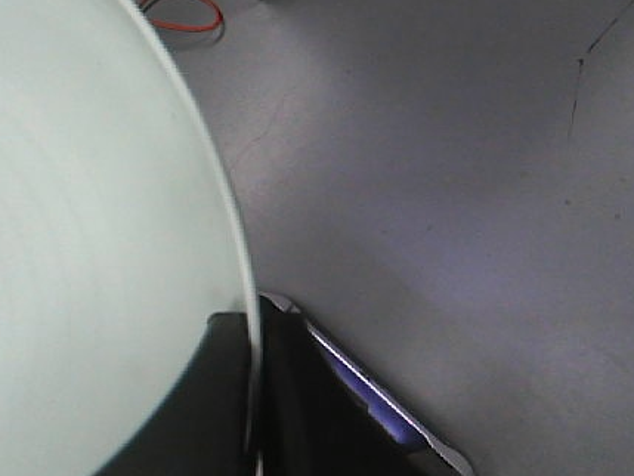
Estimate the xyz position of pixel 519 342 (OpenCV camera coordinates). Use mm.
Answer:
(273, 140, 1035)

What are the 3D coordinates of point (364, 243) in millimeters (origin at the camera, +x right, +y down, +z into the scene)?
(70, 7, 1105)

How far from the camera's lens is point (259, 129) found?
1174mm

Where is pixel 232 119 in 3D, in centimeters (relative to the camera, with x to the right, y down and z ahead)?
(-13.9, -19.7, 118.7)

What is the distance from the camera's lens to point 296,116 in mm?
1160

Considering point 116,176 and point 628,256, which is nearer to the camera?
point 116,176

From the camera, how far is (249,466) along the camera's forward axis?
0.11 metres

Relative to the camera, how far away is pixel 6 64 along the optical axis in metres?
0.15

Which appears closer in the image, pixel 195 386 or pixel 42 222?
pixel 195 386

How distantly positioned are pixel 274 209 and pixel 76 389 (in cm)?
100.4

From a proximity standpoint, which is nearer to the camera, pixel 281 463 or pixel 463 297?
pixel 281 463

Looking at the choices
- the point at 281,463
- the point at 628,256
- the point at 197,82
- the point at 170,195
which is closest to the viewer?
the point at 281,463

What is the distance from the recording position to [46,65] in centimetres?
14.8

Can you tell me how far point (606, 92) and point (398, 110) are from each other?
0.29m

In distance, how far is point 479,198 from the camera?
3.507 ft

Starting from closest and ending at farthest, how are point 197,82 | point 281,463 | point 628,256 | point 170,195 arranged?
point 281,463, point 170,195, point 628,256, point 197,82

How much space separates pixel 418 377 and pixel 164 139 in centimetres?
96.5

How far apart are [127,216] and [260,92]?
106.2 centimetres

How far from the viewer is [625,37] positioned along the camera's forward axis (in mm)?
1040

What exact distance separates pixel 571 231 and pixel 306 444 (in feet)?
3.32

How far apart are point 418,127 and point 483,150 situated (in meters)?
0.10

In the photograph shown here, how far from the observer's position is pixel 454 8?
111.2cm

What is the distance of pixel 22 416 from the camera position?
154 mm
